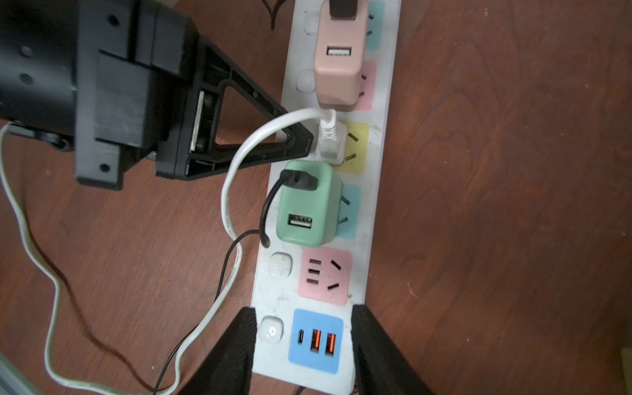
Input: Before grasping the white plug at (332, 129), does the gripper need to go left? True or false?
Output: false
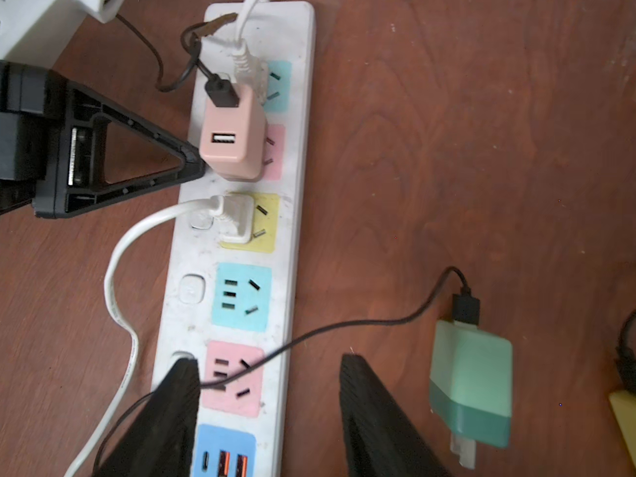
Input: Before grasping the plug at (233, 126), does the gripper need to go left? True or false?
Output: true
